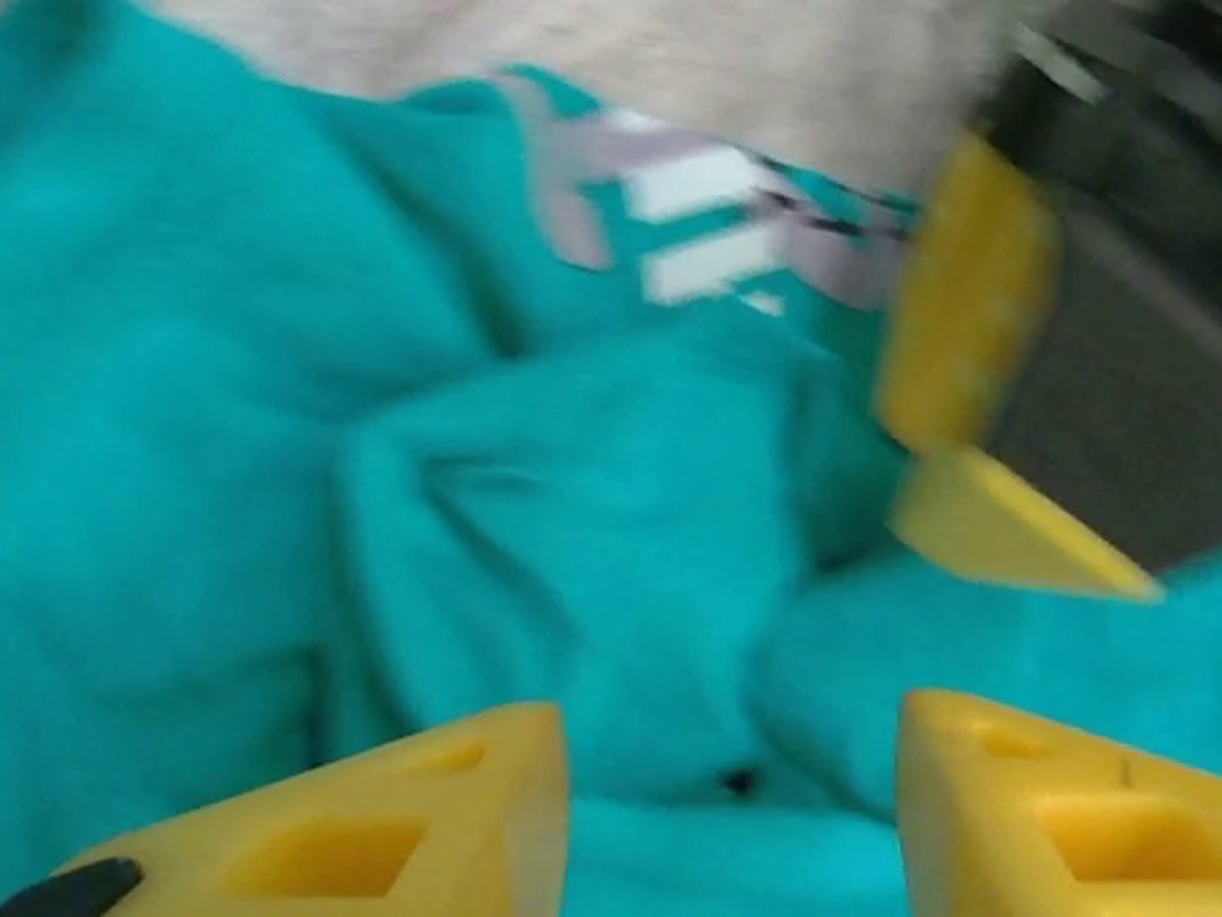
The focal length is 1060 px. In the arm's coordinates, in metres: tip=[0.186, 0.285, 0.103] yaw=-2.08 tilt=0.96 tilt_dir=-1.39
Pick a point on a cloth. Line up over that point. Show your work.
Cloth: pixel (301, 426)
Where the gripper would land: (383, 668)
Gap right in the image: about -0.005 m
Gap up in the image: about 0.031 m
Image right, in the arm's axes = (cos(yaw), sin(yaw)) = (cos(-2.08), sin(-2.08)) = (-0.487, -0.873)
Image up, in the arm's axes = (-sin(yaw), cos(yaw)) = (0.873, -0.487)
Move = gap right * image right + gap up * image up = -0.005 * (-0.487, -0.873) + 0.031 * (0.873, -0.487) = (0.029, -0.011) m
New position = tip + move = (0.186, 0.285) + (0.029, -0.011) = (0.215, 0.274) m
Distance to move = sqrt(0.029^2 + (-0.011)^2) = 0.031 m
Lined up to begin with (within 0.02 m)? 0.031 >= 0.02, so no
